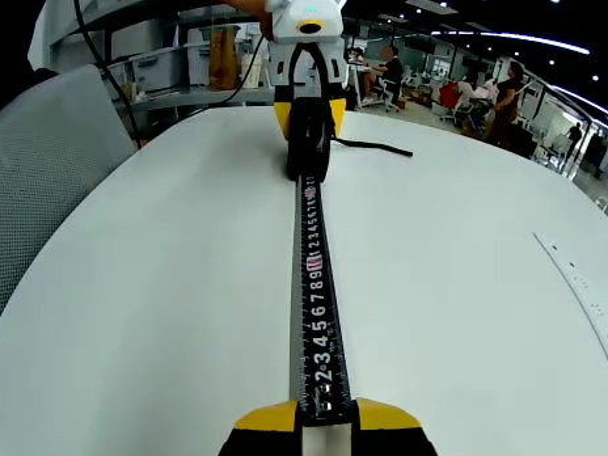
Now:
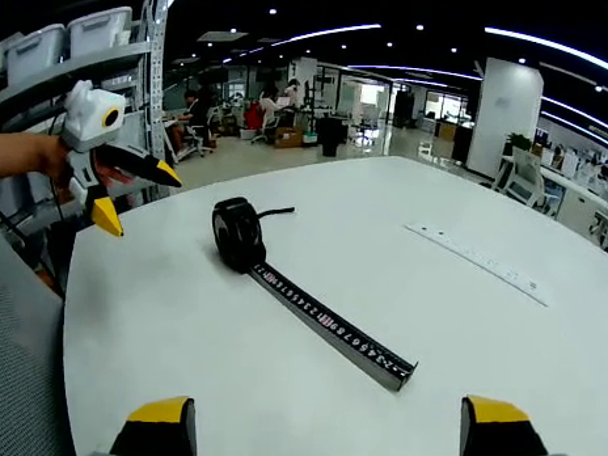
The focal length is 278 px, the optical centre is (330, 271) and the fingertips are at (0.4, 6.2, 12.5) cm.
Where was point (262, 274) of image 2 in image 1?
[306, 187]
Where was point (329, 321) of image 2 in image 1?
[317, 265]
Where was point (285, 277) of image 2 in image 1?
[321, 198]
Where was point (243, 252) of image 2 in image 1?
[303, 156]
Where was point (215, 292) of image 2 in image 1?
[253, 188]
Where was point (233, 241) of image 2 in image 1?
[298, 138]
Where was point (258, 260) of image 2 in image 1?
[316, 171]
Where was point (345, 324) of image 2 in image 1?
[328, 279]
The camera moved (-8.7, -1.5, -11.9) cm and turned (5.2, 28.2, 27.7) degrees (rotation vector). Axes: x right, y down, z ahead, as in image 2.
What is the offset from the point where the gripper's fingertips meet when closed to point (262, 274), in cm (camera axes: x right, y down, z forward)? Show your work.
Same point in image 1: (306, 187)
Lens distortion: small
Without the rotation = (306, 187) rotated by (-5.2, -28.2, -27.7) degrees = (116, 260)
Disparity in x = 116 − 262 = -146 px
Pixels from centre = 116 − 330 = -214 px
Depth = (focal length × move right − pixels from centre × move ahead) / disparity = (278 × (-8.7) − (-214) × (-11.9)) / (-146) = (-2418.6 − 2546.6) / (-146) = -4965.2 / (-146) = 34.0 cm
Right of the camera = (x − centre x) × depth / focal length = (262 − 330) × 34.0 / 278 = -8.3 cm
Down from the camera = (y − centre y) × depth / focal length = (274 − 271) × 34.0 / 278 = 0.4 cm
Offset = (right, down, depth) − fingertips = (-8.3, 0.4, 34.0) − (0.4, 6.2, 12.5) = (-8.7, -5.8, 21.5) cm
Between the fingers? no
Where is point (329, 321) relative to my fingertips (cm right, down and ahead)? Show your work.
Same point in image 1: (317, 265)
Lens distortion: small
Without the rotation = (317, 265) rotated by (-5.2, -28.2, -27.7) degrees = (175, 335)
Disparity in x = 175 − 329 = -154 px
Pixels from centre = 175 − 330 = -155 px
Depth = (focal length × move right − pixels from centre × move ahead) / disparity = (278 × (-8.7) − (-155) × (-11.9)) / (-154) = (-2418.6 − 1844.5) / (-154) = -4263.1 / (-154) = 27.7 cm
Right of the camera = (x − centre x) × depth / focal length = (329 − 330) × 27.7 / 278 = -0.1 cm
Down from the camera = (y − centre y) × depth / focal length = (321 − 271) × 27.7 / 278 = 5.0 cm
Offset = (right, down, depth) − fingertips = (-0.1, 5.0, 27.7) − (0.4, 6.2, 12.5) = (-0.5, -1.2, 15.2) cm
Between the fingers? no
